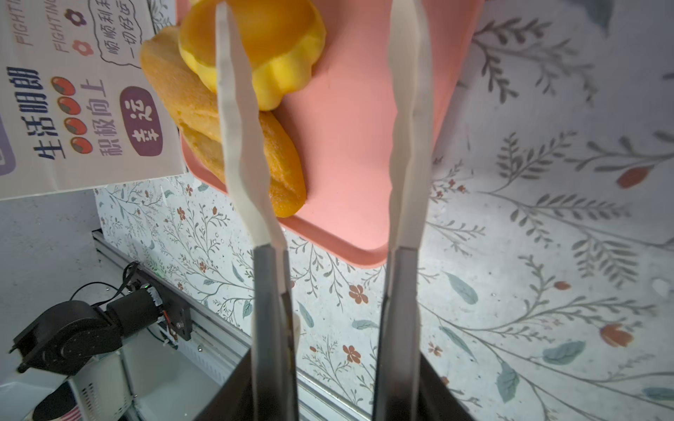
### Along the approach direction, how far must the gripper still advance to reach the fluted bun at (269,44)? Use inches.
4.1

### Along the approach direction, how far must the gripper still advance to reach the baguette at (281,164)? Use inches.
4.4

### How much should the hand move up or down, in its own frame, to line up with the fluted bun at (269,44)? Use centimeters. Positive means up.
10.4

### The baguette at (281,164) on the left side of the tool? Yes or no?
Yes.

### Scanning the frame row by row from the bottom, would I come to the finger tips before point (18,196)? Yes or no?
Yes.

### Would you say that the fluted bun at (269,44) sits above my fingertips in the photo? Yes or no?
Yes.

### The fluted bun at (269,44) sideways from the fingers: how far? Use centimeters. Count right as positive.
-3.6

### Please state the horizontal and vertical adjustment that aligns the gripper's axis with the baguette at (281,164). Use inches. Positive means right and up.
[-1.5, 1.3]

